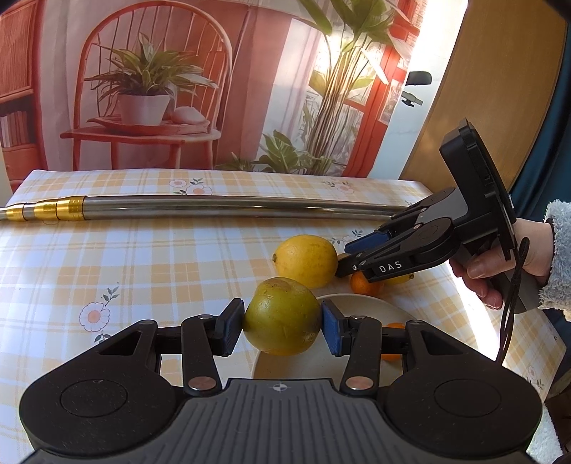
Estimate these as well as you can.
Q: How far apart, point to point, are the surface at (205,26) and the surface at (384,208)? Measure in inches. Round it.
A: 22 inches
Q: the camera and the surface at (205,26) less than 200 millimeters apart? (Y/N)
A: N
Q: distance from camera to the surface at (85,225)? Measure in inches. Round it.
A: 10 inches
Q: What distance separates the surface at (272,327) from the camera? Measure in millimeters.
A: 120 millimeters
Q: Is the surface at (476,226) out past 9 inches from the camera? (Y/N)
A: N
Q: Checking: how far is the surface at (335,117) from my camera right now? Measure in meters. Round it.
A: 0.70 meters
